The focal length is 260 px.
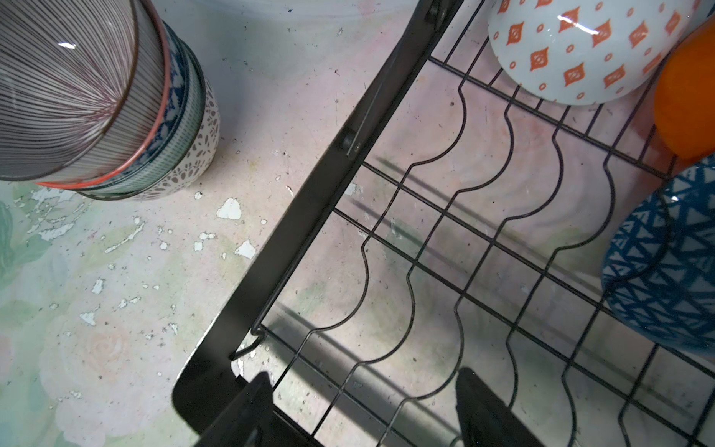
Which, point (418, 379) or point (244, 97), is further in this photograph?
point (244, 97)

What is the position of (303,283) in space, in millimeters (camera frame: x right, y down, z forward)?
(-41, 44, 199)

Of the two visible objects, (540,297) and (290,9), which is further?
(290,9)

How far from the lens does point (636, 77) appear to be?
0.161 metres

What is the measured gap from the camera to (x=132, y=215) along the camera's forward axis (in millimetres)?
227

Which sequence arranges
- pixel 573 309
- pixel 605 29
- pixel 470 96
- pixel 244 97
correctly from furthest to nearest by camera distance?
pixel 244 97
pixel 470 96
pixel 573 309
pixel 605 29

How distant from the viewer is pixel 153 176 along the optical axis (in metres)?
0.159

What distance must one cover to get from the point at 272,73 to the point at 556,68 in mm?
215

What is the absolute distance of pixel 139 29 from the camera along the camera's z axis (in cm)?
13.1

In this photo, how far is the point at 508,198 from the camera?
0.190 metres

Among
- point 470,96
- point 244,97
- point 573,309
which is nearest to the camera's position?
point 573,309

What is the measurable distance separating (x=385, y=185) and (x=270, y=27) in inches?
7.05

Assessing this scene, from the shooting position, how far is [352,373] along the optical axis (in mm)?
167

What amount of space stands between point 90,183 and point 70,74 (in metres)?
0.083

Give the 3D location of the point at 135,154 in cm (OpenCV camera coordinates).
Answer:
(-11.9, -3.4, 14.2)

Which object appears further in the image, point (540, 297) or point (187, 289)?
point (187, 289)

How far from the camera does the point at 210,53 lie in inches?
9.79

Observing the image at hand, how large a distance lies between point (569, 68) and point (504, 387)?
0.194 m

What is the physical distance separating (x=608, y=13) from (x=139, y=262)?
13.88 inches

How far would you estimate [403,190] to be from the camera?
0.184 meters

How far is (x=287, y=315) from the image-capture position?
196mm

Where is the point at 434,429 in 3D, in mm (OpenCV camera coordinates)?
(53, 131, 170)

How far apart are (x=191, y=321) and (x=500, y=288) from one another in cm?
23.5
